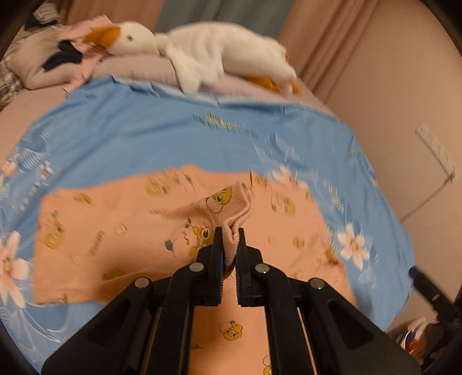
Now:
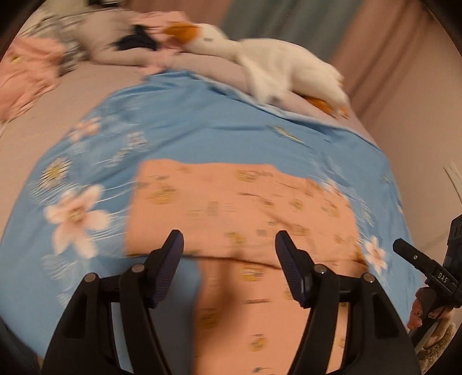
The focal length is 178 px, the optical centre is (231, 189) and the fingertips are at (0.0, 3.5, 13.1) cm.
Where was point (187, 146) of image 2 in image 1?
[91, 166]
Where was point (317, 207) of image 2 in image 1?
[264, 207]
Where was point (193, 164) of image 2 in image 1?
[94, 187]
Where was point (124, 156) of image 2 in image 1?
[32, 195]
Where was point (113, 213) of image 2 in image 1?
[27, 261]
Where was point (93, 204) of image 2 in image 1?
[15, 253]
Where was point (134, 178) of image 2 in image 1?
[38, 219]
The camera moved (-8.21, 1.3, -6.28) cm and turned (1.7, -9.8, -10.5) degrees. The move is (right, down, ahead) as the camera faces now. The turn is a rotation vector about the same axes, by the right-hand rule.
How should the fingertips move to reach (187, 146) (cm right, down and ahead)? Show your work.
Match in image 1: (91, 166)
Lens distortion: too large to triangulate
Estimated depth: about 29.3 cm
Right of the camera: about -7.5 cm
Down from the camera: about -7.2 cm
From the fingertips = (right, down, depth) - fingertips = (-7.5, -7.2, 29.3) - (0.0, 3.5, 13.1) = (-7.5, -10.7, 16.2) cm
Between the fingers? no
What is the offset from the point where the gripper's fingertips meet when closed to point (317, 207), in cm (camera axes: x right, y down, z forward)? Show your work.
Match in image 1: (264, 207)
Lens distortion: too large to triangulate
Estimated depth: about 32.2 cm
Right of the camera: about 17.1 cm
Down from the camera: about 3.7 cm
From the fingertips = (right, down, depth) - fingertips = (17.1, 3.7, 32.2) - (0.0, 3.5, 13.1) = (17.1, 0.2, 19.1) cm
Between the fingers? no
